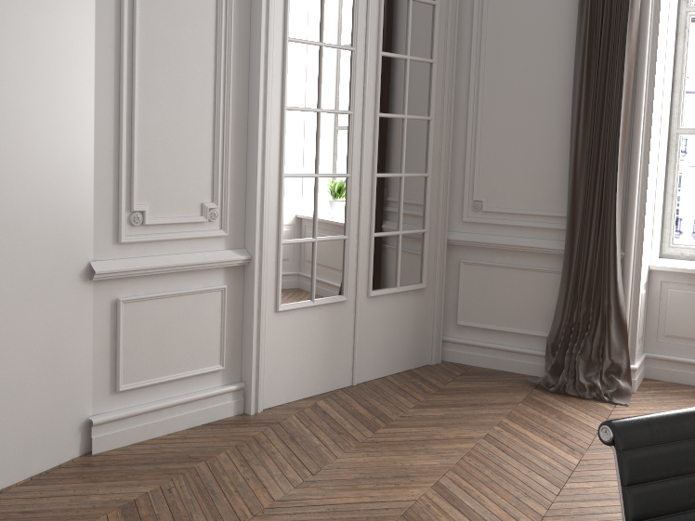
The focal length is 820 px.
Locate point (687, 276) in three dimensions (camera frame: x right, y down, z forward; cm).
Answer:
(198, 9, 491)

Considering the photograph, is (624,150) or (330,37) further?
(624,150)

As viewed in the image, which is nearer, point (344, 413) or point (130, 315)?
point (130, 315)

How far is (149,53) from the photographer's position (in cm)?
344

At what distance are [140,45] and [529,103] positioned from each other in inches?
95.5

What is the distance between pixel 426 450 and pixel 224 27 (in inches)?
83.5

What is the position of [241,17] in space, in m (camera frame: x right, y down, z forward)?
(-0.50, -1.14, 3.78)

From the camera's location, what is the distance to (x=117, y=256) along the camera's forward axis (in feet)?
11.3

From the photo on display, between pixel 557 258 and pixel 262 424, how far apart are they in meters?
2.06

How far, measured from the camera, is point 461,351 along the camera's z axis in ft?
17.0

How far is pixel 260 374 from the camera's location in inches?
160

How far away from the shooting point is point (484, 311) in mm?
5113

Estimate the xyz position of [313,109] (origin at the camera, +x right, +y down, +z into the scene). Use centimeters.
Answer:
(-17, -77, 412)

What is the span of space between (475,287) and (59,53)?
2.94 metres

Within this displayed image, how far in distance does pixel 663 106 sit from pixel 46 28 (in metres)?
3.50

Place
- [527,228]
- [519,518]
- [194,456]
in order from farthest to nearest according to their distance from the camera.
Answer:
[527,228], [194,456], [519,518]

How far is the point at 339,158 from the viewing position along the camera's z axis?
4321 mm

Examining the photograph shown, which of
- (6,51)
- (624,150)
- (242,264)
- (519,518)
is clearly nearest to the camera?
(6,51)

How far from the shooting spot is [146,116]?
3471 mm

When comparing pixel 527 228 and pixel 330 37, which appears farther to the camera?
pixel 527 228

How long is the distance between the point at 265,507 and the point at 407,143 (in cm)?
239

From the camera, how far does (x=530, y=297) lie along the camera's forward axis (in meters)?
4.98

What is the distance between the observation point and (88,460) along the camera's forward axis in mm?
3388
